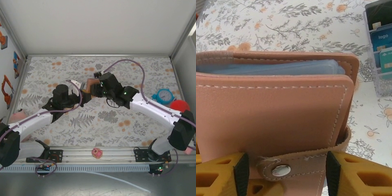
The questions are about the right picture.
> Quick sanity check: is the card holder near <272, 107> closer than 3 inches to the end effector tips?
yes
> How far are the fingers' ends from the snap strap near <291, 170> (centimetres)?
0.9 centimetres
